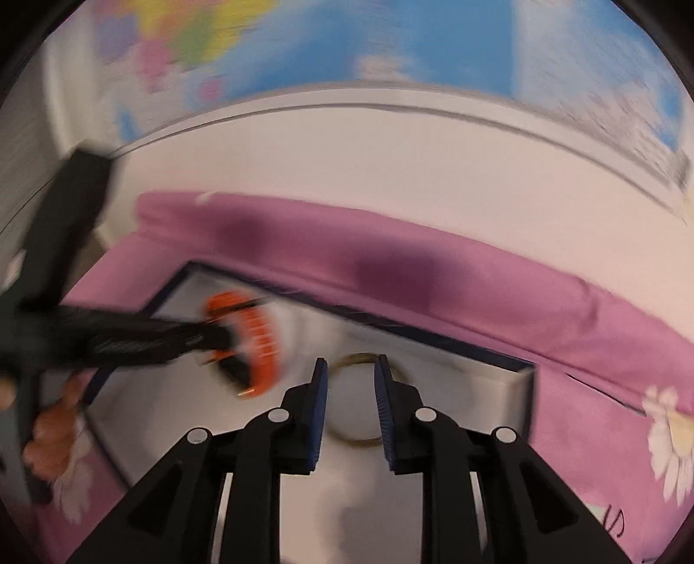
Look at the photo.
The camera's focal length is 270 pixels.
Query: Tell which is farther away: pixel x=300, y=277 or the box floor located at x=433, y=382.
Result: pixel x=300, y=277
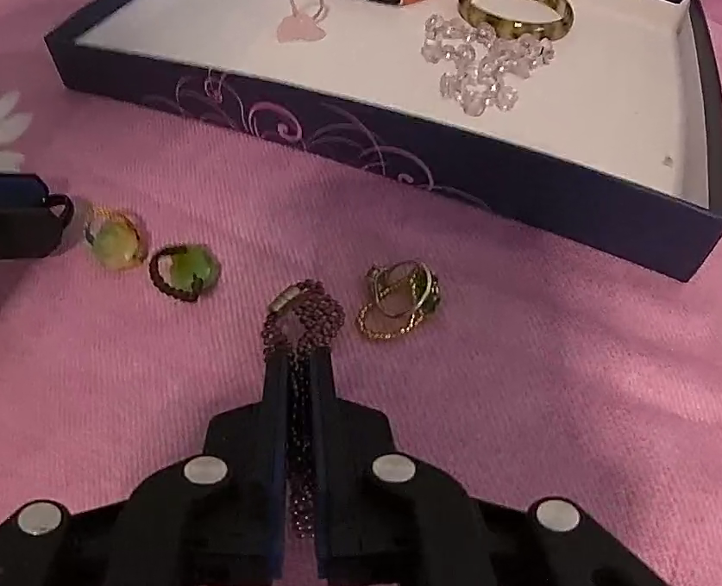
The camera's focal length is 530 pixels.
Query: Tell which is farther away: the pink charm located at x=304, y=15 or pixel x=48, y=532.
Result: the pink charm located at x=304, y=15
